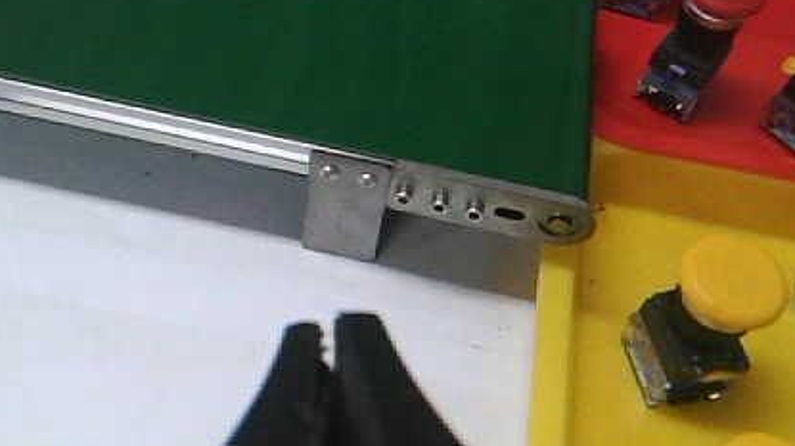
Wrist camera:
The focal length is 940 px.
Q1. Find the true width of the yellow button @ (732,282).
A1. 3.6 centimeters

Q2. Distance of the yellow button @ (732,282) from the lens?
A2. 33.3 centimeters

